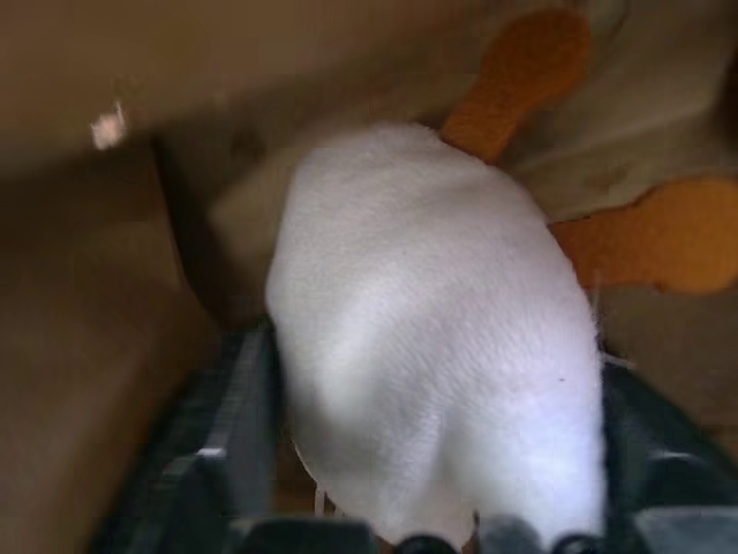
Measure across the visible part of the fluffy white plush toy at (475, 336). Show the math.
Real size ~ 5.5 cm
Opposite edges: (280, 343), (596, 332)
Size in pixels = sqrt((596 - 280)**2 + (343 - 332)**2) = 316 px
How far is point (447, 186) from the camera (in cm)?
8.3
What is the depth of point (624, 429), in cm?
6.5
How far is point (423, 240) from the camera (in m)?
0.072
